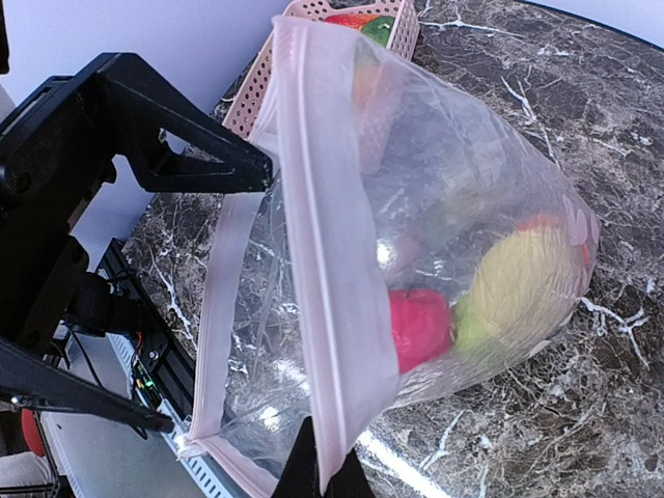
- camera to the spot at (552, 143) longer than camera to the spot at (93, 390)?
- Yes
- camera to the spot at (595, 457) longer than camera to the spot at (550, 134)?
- No
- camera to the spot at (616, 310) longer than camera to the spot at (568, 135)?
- No
